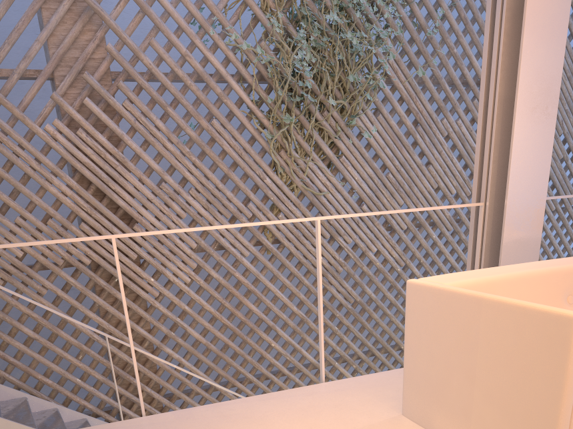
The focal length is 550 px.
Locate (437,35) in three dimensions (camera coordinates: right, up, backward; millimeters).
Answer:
(1182, 1291, -5197)

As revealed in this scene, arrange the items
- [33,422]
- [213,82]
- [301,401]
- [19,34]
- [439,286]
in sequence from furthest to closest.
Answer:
1. [213,82]
2. [19,34]
3. [33,422]
4. [301,401]
5. [439,286]

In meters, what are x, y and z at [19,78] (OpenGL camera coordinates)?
(-1.12, 0.53, -2.68)

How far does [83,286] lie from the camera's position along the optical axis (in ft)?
8.81

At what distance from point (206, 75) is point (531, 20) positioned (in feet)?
5.26

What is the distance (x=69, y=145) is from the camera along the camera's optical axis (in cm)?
269

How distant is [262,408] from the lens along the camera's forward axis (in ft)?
4.83

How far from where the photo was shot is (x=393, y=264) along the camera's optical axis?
11.7 ft

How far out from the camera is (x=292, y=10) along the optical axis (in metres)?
3.25

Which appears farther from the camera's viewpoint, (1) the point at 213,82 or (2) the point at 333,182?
(2) the point at 333,182

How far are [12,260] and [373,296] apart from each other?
203 centimetres

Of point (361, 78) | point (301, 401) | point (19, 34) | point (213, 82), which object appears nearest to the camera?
point (301, 401)

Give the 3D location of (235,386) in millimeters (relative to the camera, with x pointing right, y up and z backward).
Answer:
(-291, -934, -3058)

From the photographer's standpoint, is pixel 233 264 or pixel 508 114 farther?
pixel 233 264

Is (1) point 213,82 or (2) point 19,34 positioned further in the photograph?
(1) point 213,82

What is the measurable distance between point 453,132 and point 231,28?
1467 millimetres

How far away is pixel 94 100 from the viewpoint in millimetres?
2838

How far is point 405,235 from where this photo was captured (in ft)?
11.8

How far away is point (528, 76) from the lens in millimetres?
1774

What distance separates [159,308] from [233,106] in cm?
103

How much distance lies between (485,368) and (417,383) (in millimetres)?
249

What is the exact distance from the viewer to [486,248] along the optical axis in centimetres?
186

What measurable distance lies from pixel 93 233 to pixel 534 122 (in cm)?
188
